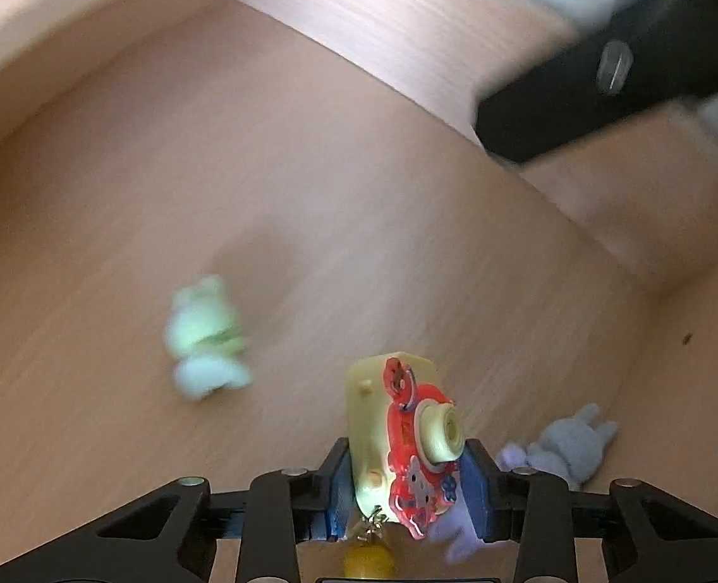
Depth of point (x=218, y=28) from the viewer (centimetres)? About 30.3 centimetres.
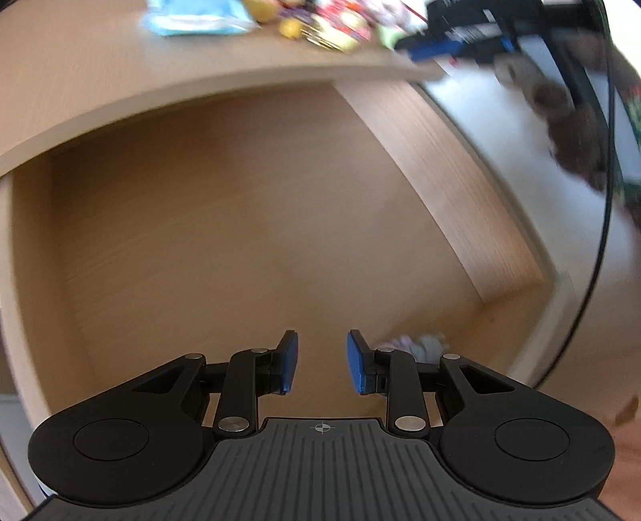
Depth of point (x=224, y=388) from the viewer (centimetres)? About 7.4 centimetres.
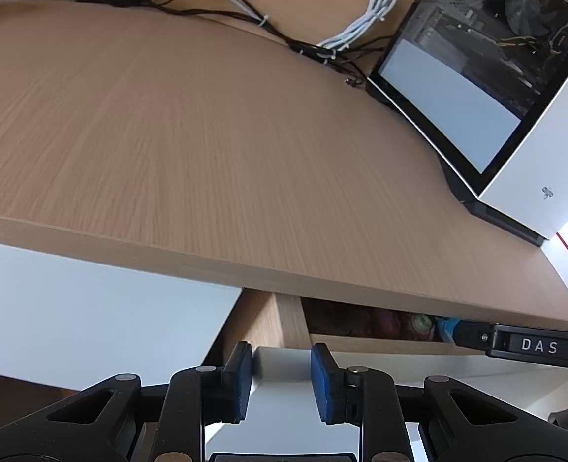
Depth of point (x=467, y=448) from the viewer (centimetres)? About 5.6 centimetres.
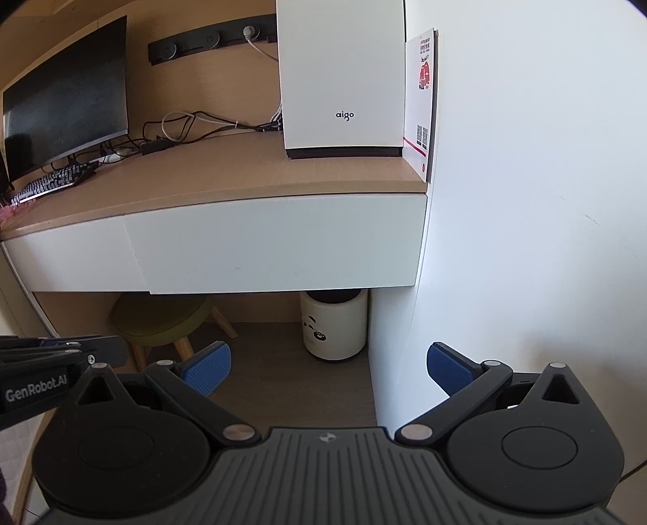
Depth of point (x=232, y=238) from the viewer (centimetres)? About 46.1 centimetres.
